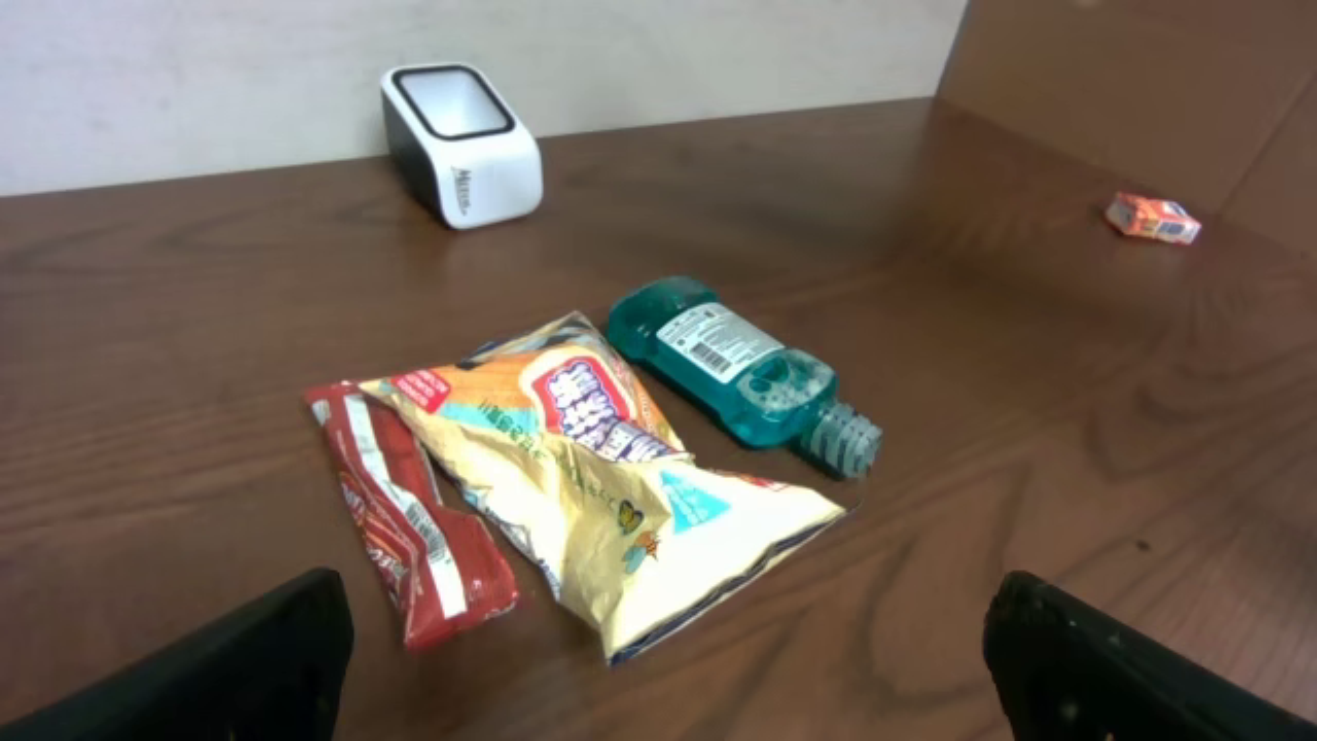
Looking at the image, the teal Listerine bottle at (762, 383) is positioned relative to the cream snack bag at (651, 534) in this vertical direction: up.
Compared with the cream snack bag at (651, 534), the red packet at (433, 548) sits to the left in the photo.
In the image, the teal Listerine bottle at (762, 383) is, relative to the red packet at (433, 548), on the right.
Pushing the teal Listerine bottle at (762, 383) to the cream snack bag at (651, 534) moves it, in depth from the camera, closer
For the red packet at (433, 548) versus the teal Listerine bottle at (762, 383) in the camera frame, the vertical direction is down.
